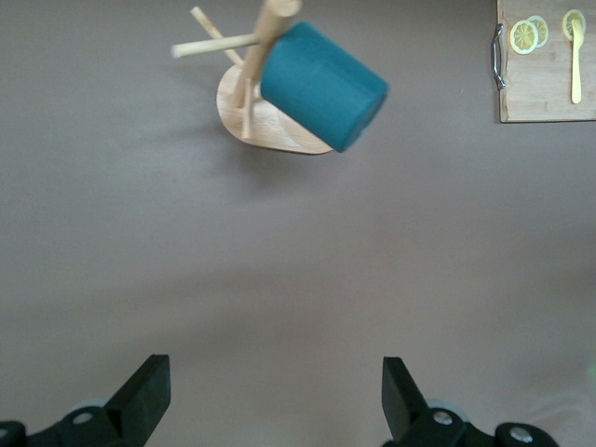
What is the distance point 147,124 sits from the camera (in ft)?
1.670

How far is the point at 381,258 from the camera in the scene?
0.632 m

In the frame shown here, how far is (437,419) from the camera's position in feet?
0.336

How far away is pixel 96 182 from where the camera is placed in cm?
49.5

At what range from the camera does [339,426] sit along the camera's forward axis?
63.1 centimetres

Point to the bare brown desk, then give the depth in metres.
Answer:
(298,279), 0.590 metres

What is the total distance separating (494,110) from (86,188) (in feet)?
2.326

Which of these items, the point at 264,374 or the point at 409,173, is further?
the point at 409,173

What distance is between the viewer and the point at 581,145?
29.58 inches

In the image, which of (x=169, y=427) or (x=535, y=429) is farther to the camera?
(x=169, y=427)

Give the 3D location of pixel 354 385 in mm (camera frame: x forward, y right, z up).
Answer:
(634, 94, -278)

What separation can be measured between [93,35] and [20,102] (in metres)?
0.129

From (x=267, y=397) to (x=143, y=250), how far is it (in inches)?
12.13

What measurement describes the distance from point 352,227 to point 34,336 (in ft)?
1.604

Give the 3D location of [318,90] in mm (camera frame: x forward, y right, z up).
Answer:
(310, 15, 118)

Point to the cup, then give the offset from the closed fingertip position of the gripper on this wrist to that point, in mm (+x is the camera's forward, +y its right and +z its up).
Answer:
(321, 86), offset (143, 28, 183)

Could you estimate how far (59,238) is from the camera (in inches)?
19.15

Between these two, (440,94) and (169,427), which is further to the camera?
(440,94)

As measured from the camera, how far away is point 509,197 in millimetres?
706

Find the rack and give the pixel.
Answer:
(256,84)
